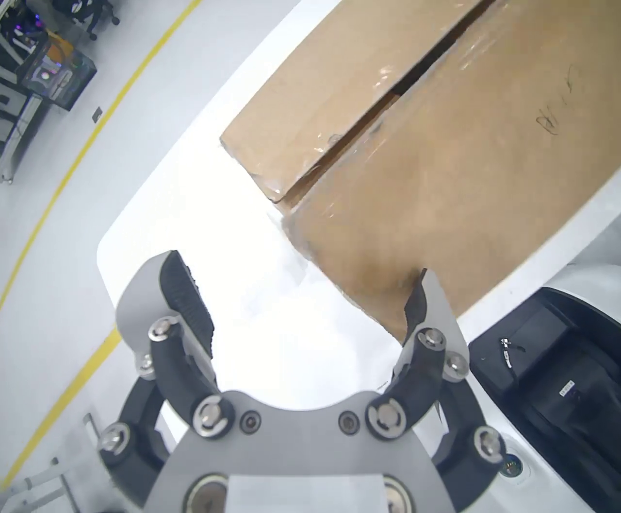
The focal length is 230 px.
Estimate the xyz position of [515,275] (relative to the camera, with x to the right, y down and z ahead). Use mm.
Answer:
(247, 20, 257)

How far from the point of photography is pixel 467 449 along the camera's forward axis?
6.1cm

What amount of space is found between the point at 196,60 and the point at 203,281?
1673mm

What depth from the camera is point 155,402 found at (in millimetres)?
79

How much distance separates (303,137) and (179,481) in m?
0.196

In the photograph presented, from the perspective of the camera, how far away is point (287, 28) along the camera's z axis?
0.404 m

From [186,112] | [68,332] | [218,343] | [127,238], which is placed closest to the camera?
[218,343]

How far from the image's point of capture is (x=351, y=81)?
6.49 inches

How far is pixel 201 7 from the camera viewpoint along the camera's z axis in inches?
56.76

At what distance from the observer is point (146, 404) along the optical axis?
75mm

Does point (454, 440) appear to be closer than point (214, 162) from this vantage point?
Yes

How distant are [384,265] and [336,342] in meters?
0.222

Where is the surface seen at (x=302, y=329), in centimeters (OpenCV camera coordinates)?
(0.1, 10.3, 33.9)

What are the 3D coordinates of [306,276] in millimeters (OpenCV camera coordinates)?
(7, 26, 346)

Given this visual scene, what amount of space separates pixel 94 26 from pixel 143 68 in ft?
4.351

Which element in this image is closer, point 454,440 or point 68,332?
point 454,440

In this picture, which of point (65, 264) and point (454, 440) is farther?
point (65, 264)

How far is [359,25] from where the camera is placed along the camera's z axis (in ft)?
0.557

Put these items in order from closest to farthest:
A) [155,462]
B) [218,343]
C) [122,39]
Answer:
[155,462] < [218,343] < [122,39]

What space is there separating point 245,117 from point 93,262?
1.884 m

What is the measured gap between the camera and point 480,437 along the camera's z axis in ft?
0.206

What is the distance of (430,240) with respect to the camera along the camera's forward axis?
12.5 cm

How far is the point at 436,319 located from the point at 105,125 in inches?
94.89
